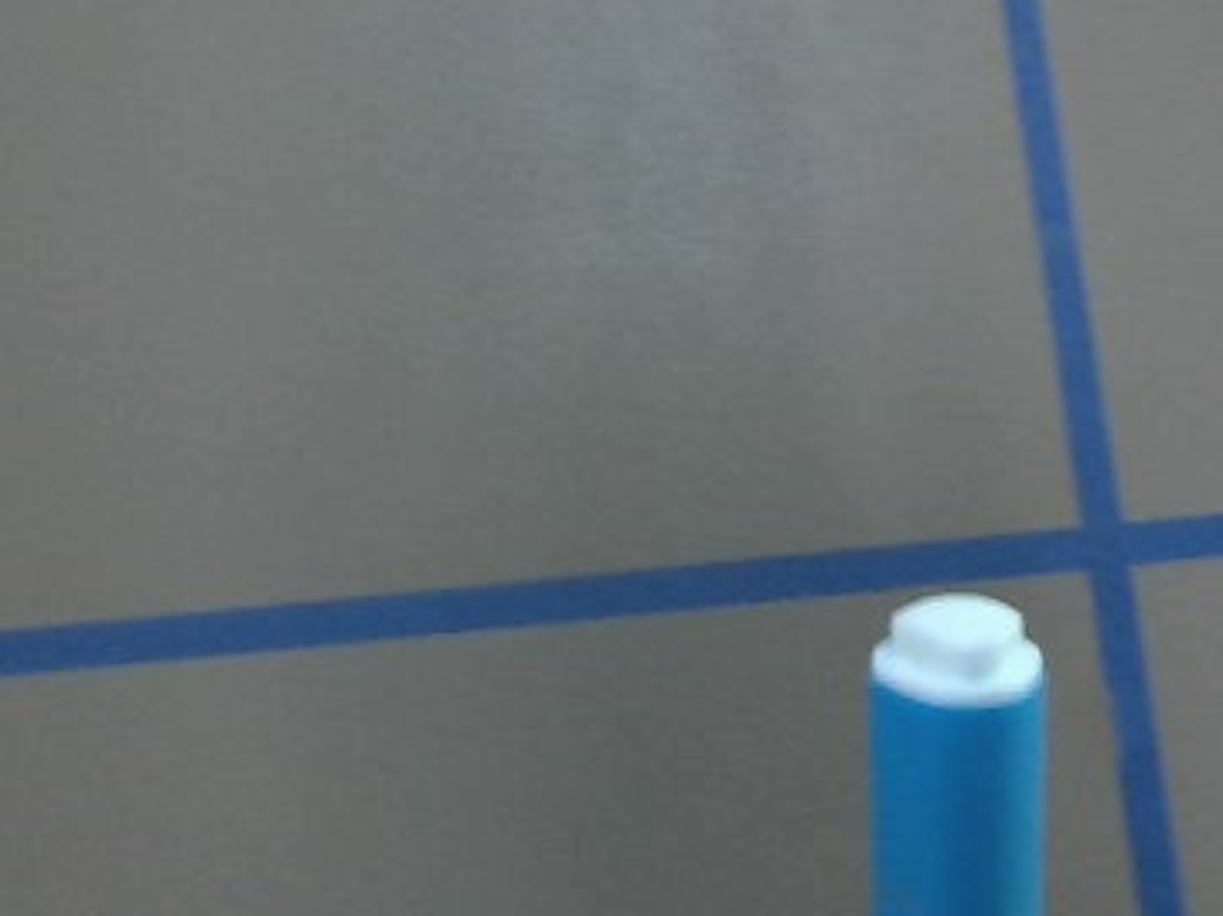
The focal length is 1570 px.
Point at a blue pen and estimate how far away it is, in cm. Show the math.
Position in the image: (955, 686)
Endpoints: (873, 822), (1044, 822)
Size in the image = 1044 - 873 = 171 px
Actual size ~ 2.0 cm
Depth = focal length * actual size / size in the image = 1570 * 2.0 / 171 = 18.4 cm
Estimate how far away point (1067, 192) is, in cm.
40.5
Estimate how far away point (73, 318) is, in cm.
37.5
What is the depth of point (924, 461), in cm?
37.3
